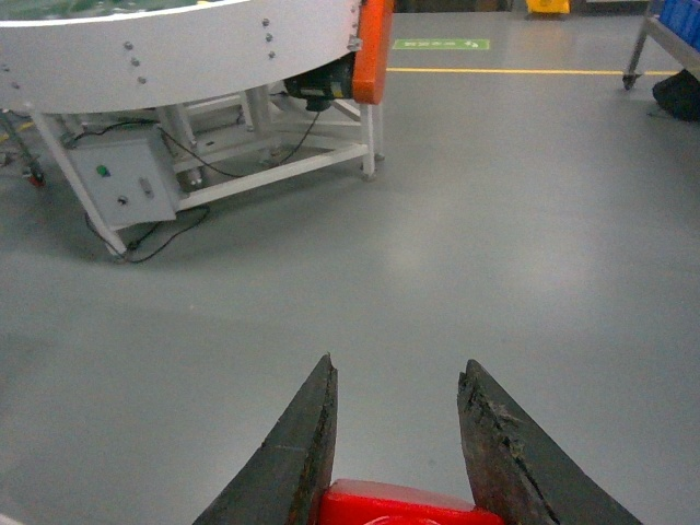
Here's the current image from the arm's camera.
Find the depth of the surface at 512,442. That's 72 millimetres.
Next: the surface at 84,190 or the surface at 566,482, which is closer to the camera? The closer one is the surface at 566,482.
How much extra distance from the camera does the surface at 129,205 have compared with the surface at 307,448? 1479 millimetres more distance.
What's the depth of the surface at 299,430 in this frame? Its depth is about 75 millimetres.
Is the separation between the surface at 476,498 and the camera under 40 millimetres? no
